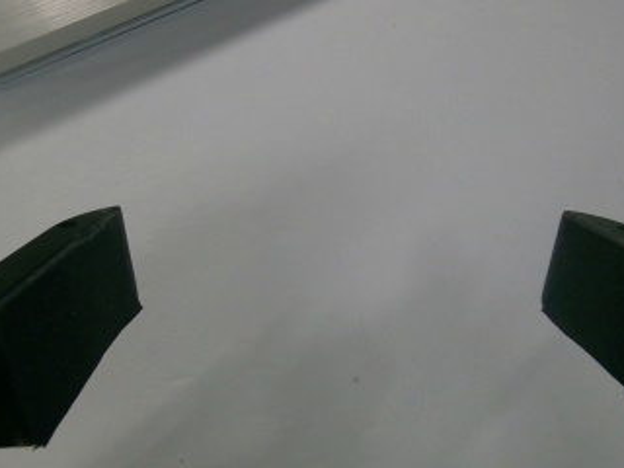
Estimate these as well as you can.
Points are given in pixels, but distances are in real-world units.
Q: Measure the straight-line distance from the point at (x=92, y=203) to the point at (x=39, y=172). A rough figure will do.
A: 31 mm
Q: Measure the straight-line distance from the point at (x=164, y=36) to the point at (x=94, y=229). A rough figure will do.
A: 181 mm
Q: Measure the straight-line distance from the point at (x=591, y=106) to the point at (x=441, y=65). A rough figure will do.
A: 70 mm
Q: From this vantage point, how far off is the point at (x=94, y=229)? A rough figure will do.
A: 80 mm
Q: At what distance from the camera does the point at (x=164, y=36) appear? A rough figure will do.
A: 222 mm
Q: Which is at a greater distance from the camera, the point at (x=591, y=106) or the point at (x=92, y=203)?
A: The point at (x=591, y=106)
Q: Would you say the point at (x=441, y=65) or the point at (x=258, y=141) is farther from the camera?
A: The point at (x=441, y=65)
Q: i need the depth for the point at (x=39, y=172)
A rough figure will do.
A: 169 mm
